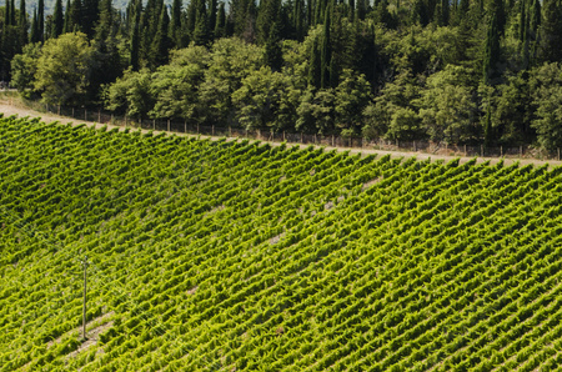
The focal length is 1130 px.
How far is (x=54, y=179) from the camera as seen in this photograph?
78.4 m

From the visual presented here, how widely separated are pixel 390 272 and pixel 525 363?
10699mm

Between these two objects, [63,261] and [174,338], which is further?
[63,261]

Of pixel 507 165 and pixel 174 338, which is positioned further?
pixel 507 165

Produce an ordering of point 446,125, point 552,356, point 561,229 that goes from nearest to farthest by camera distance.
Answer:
1. point 552,356
2. point 561,229
3. point 446,125

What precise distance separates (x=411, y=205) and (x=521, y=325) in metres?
14.8

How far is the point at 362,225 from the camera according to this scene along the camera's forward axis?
2582 inches

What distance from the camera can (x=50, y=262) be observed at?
6830cm

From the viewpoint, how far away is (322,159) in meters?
75.7

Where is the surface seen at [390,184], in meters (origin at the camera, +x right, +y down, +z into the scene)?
(6.82, -0.12, 70.44)

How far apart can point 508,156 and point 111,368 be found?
30.7 metres

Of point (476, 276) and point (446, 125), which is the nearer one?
point (476, 276)

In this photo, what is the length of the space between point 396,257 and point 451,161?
12.7 metres

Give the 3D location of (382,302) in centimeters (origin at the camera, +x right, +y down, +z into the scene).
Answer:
(517, 590, 5753)

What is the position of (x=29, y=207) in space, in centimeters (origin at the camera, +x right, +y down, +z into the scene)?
(-1629, 139, 7468)

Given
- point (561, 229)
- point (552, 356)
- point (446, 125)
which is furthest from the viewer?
point (446, 125)

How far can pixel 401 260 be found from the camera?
61.0 metres

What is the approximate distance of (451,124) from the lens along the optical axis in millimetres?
75947

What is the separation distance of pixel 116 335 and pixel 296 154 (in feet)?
74.9

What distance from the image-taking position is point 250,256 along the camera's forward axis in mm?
64693

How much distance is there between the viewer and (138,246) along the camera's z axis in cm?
6880

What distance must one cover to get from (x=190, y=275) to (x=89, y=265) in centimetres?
669

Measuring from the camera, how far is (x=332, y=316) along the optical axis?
2245 inches
